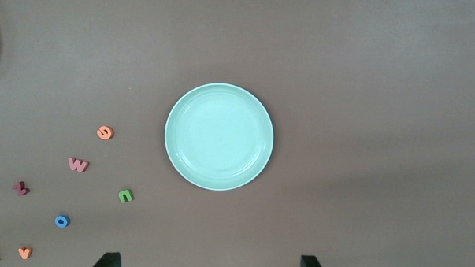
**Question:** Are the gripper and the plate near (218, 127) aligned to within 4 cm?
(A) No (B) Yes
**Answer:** A

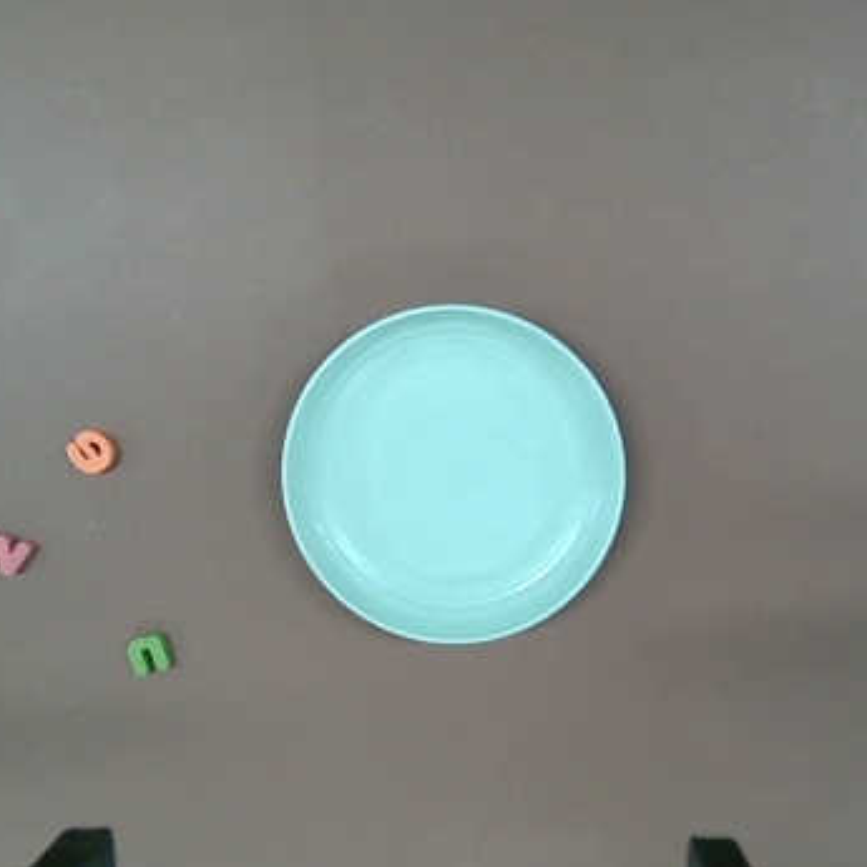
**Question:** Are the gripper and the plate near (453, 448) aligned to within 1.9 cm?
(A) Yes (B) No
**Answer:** B

